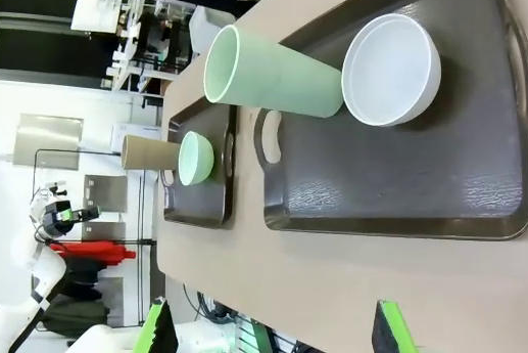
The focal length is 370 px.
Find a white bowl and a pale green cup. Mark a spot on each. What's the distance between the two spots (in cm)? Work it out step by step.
White bowl: at (391, 69), depth: about 38.0 cm
Pale green cup: at (253, 72), depth: about 36.6 cm
Difference across the image: about 15.4 cm
Depth difference = 38.0 - 36.6 = 1.4 cm
Total distance = sqrt(difference across the image^2 + depth difference^2) = sqrt(15.4^2 + 1.4^2) = 15.5 cm
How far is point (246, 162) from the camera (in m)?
0.669
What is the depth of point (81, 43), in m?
3.591
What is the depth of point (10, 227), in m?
3.374
